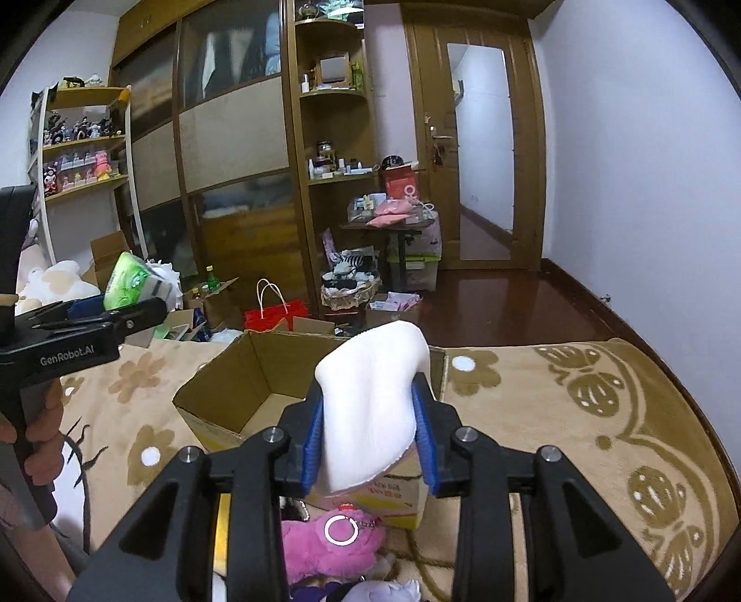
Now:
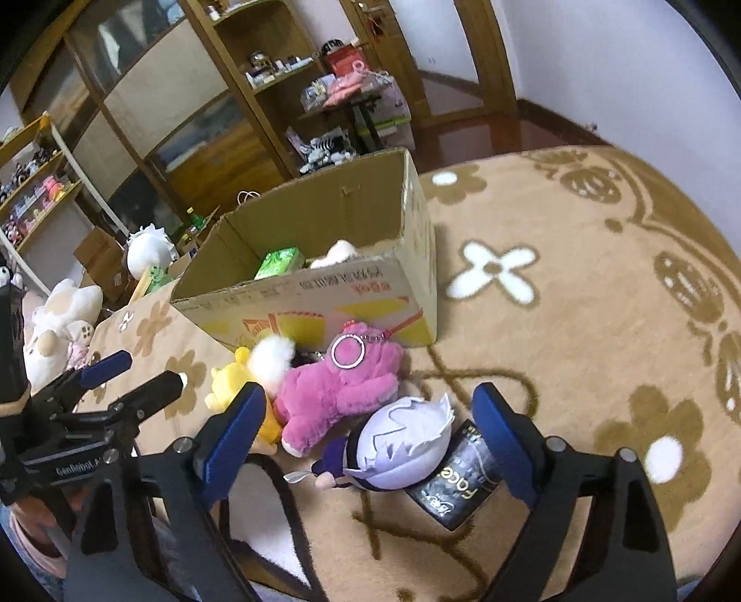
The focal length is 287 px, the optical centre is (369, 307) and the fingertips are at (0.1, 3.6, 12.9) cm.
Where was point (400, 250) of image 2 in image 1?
[424, 478]
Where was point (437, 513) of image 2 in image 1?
out of view
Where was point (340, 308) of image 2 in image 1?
[346, 492]
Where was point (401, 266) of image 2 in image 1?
[418, 489]
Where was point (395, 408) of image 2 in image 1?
[375, 591]
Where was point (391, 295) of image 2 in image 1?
[399, 500]
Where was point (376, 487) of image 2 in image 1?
out of view
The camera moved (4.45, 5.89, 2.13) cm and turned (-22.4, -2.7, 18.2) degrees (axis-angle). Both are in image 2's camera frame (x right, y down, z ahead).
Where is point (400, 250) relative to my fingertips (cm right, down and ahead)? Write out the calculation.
In image 1: (424, 478)
Lens distortion: too large to triangulate
Depth by eye: about 15.7 cm
Right of the camera = (x - centre x) * depth / focal length = (400 - 369) * 15.7 / 287 = 1.7 cm
Down from the camera = (y - centre y) * depth / focal length = (250 - 307) * 15.7 / 287 = -3.1 cm
Offset = (right, down, depth) - fingertips = (1.7, -3.1, 15.7) - (0.1, 3.6, 12.9) = (1.6, -6.7, 2.8) cm
Is that point where the fingertips would close? no
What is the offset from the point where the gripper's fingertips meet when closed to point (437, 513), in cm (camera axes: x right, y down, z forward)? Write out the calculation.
In image 1: out of view, so can't triangulate
Depth by eye: about 13.6 cm
Right of the camera: about 4.1 cm
Down from the camera: about 12.4 cm
Offset = (right, down, depth) - fingertips = (4.1, 12.4, 13.6) - (0.1, 3.6, 12.9) = (4.0, 8.8, 0.7) cm
Is that point where the fingertips would close? no
